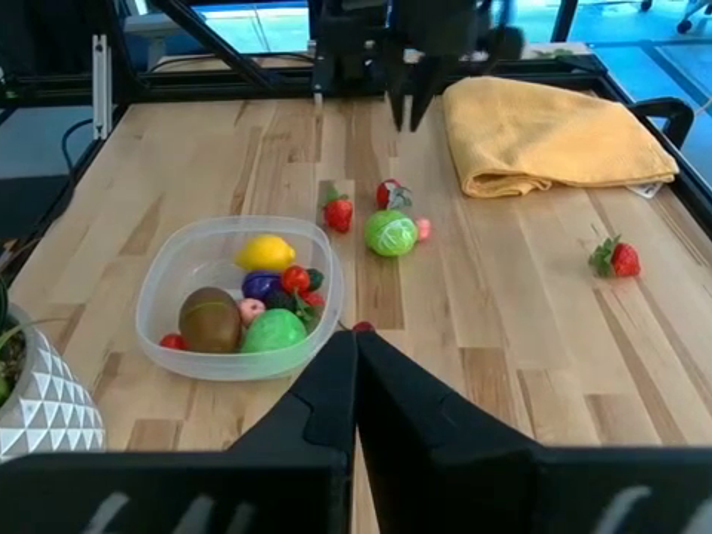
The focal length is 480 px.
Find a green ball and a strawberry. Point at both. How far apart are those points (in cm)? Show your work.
Green ball: at (390, 235), depth: about 46.5 cm
Strawberry: at (616, 261), depth: about 44.2 cm
Offset across the image: about 20.7 cm
Depth offset = 46.5 - 44.2 = 2.3 cm
Total distance = sqrt(offset across the image^2 + depth offset^2) = sqrt(20.7^2 + 2.3^2) = 20.8 cm
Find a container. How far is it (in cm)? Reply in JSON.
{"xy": [193, 264], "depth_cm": 49.8}
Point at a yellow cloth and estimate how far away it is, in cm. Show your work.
Position in the image: (536, 134)
Opposite edges: (448, 140), (640, 123)
Size in pixels = sqrt((640 - 448)^2 + (140 - 123)^2) = 193 px
Real size: about 22.9 cm
Depth = focal length * real size / size in pixels = 480 * 22.9 / 193 = 57.0 cm
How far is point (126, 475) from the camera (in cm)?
3.5
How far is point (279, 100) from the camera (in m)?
0.74
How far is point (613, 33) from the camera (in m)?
3.08
